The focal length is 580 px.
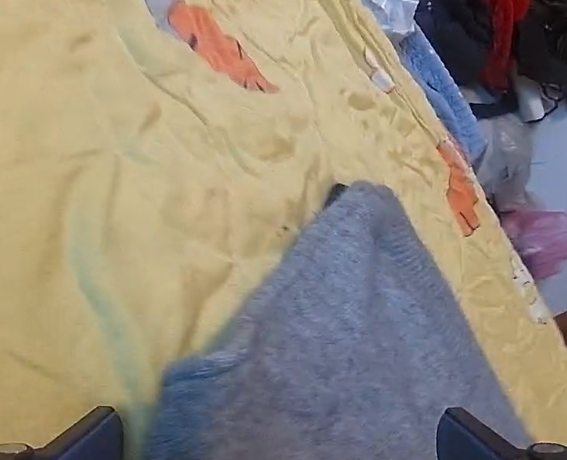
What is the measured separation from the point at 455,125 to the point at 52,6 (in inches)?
30.68

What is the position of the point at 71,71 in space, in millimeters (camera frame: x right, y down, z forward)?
(-78, -59, 199)

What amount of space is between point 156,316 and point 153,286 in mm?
11

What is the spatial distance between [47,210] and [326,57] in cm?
32.2

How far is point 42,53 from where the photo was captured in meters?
0.191

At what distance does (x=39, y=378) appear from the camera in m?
0.134

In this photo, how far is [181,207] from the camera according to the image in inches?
8.41

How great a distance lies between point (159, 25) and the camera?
0.871 feet

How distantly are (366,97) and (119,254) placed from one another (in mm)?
333

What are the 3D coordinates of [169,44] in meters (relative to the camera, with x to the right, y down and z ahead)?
(-0.054, -0.090, 0.265)

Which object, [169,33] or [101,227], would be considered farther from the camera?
[169,33]

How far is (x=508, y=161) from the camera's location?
1.875 meters

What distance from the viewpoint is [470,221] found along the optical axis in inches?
23.46

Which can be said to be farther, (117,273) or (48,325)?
(117,273)

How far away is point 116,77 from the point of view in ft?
0.723

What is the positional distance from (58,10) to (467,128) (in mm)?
846

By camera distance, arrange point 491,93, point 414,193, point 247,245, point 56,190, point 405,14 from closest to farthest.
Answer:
point 56,190, point 247,245, point 414,193, point 405,14, point 491,93

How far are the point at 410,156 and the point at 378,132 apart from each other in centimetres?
7.6

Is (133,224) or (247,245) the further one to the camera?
(247,245)

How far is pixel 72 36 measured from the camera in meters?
0.209

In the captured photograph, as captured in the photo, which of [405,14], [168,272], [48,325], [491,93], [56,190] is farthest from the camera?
[491,93]

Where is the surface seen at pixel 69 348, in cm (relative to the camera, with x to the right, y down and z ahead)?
(-5.8, 3.1, 14.7)

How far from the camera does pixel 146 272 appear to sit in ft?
0.601
